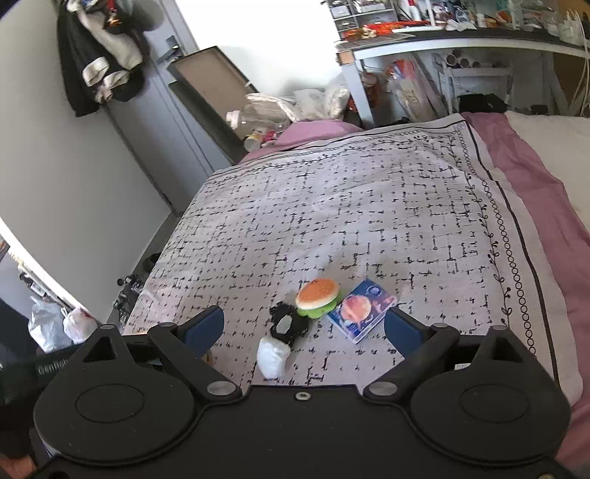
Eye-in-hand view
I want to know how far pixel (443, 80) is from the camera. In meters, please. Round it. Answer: 0.84 m.
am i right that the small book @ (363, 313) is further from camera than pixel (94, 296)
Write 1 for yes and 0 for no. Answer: 0
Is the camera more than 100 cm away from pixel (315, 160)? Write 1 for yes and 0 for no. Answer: 0
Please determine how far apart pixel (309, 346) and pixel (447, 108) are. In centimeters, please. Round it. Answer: 95 cm.
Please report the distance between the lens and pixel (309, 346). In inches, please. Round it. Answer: 13 in.
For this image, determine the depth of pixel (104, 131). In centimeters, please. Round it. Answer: 119 cm.
